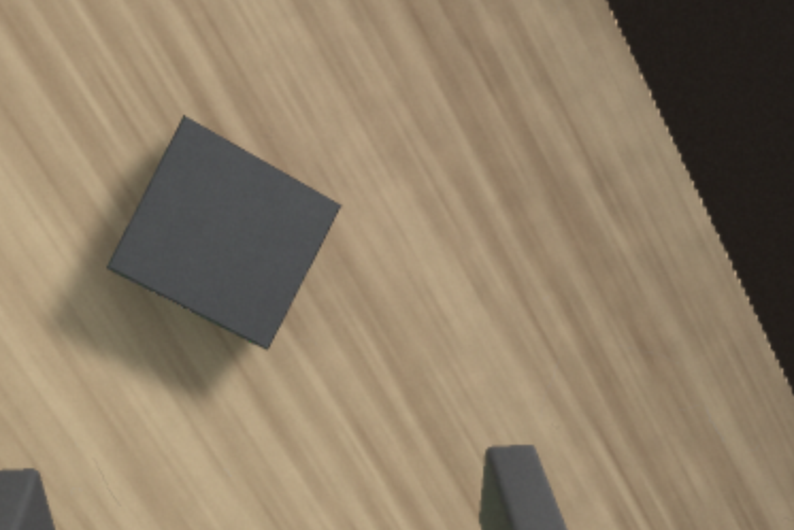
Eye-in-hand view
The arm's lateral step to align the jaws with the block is 15 mm to the left.
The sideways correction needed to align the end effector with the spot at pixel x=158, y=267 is 36 mm to the left.
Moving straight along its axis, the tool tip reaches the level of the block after 126 mm.
